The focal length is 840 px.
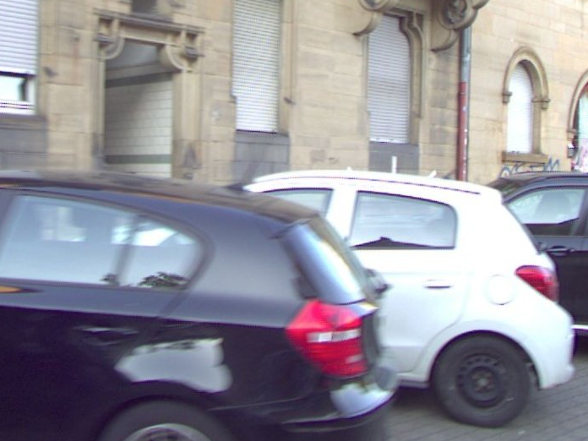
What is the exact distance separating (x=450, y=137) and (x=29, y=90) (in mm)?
8552

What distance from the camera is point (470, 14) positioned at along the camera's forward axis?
48.7ft

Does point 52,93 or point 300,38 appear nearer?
point 52,93

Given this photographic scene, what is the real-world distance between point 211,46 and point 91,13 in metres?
2.00

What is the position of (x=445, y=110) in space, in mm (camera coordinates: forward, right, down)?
(15639, 2657, -1923)

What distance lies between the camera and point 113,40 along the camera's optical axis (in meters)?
10.2

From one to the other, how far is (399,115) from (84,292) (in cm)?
1115

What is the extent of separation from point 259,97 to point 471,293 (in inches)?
296

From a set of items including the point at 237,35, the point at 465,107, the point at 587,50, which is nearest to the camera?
the point at 237,35

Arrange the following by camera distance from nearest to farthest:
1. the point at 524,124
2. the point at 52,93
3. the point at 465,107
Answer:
the point at 52,93 → the point at 465,107 → the point at 524,124

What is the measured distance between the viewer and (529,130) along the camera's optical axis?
1837 cm

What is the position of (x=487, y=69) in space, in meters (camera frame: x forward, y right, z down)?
(16.65, 3.61, -2.78)

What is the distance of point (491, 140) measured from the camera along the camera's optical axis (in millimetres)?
16889

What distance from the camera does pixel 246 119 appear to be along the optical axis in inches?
479

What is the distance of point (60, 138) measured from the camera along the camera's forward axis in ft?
31.4

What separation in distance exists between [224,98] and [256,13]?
153cm

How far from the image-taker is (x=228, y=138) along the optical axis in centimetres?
1163

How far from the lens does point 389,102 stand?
48.5 ft

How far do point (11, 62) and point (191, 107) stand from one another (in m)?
2.73

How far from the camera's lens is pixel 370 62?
1423 centimetres

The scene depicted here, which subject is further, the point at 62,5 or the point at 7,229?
the point at 62,5

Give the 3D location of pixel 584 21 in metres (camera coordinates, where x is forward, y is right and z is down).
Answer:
(19.65, 6.32, -4.26)

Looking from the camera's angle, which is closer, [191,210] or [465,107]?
[191,210]
